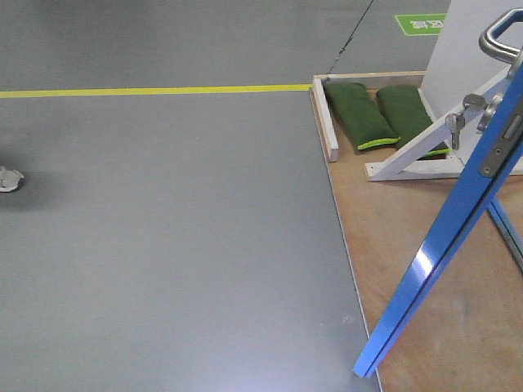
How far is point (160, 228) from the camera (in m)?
1.564
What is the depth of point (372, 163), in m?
1.725
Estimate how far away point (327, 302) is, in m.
1.360
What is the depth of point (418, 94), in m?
2.008
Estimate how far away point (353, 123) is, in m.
1.816
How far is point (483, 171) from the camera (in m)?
0.521
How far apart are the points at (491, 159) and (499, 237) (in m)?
1.159
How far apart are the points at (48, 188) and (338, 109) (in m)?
1.349
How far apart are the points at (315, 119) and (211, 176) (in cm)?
60.1
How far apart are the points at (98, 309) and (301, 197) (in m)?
0.868
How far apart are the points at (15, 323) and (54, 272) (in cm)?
20.5
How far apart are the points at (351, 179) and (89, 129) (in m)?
1.274
